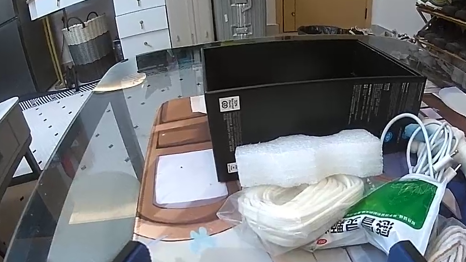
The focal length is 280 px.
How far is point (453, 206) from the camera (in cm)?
19.1
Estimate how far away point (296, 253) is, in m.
0.167
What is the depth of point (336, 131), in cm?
21.4
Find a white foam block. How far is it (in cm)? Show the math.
Pixel: (293, 160)
Opposite edges: (237, 167), (381, 150)
Size in the image = sqrt((381 - 237)^2 + (167 - 150)^2) = 145 px
True size: about 9.3 cm
Distance = focal length * true size / size in the image = 280 * 9.3 / 145 = 18.0 cm
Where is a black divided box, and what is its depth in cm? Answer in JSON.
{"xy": [265, 90], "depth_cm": 17.9}
